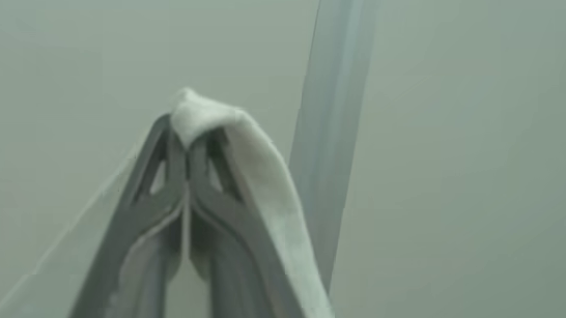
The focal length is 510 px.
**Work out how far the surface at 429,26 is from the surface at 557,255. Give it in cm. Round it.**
Estimated: 34 centimeters.

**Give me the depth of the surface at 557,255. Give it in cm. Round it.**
About 70 centimeters from the camera.

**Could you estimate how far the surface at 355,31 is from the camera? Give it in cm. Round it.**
52 centimeters or so.

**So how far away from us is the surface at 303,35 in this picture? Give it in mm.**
Maybe 485 millimeters.

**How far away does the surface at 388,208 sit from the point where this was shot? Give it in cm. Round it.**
57 centimeters, roughly.

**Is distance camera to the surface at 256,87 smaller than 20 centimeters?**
No

